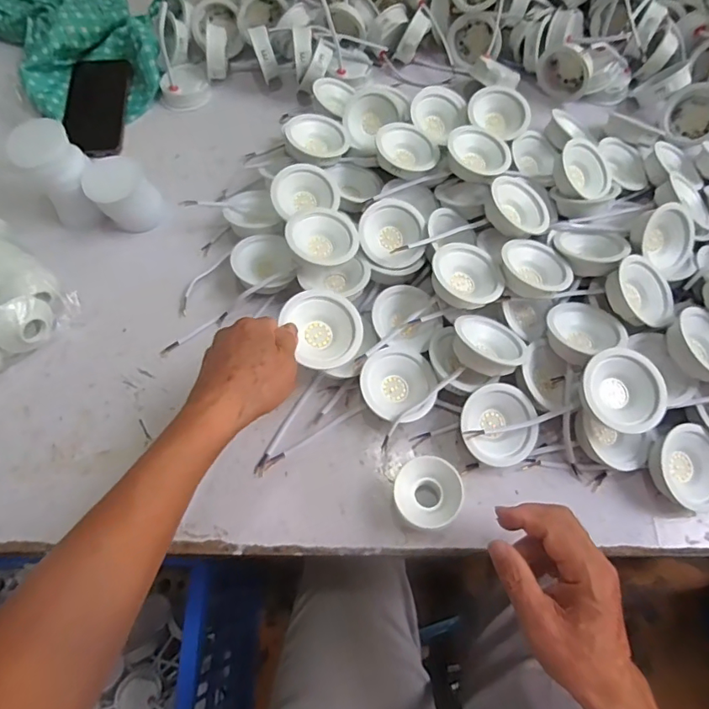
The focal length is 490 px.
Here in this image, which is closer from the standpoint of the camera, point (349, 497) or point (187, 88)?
point (349, 497)

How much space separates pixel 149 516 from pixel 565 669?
276 millimetres

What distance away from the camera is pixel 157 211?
585mm

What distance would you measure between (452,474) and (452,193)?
327mm

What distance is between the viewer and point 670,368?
435 millimetres

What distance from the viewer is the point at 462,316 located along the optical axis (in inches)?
17.93

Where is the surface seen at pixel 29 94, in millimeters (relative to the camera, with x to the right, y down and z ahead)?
(-418, -336, 641)

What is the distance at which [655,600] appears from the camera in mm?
1066

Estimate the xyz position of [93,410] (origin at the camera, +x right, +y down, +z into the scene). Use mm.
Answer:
(-253, 53, 497)

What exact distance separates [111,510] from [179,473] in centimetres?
4.1

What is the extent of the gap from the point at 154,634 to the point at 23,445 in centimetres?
66.4

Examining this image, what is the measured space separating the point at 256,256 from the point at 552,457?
1.179ft

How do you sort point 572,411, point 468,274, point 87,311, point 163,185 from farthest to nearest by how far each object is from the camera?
point 163,185, point 87,311, point 468,274, point 572,411

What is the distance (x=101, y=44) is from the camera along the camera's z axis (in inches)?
26.88

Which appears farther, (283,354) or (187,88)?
(187,88)

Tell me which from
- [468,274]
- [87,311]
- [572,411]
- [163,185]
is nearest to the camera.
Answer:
[572,411]

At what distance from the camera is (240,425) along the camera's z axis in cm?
33.8

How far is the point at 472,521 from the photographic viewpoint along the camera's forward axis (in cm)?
43.4

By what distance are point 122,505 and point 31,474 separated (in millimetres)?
249

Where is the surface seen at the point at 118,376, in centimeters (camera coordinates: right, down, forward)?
(-23.7, 2.1, 51.1)

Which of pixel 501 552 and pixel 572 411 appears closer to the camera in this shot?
pixel 501 552

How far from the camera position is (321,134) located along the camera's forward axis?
1.806 ft

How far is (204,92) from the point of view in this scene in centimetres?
65.3
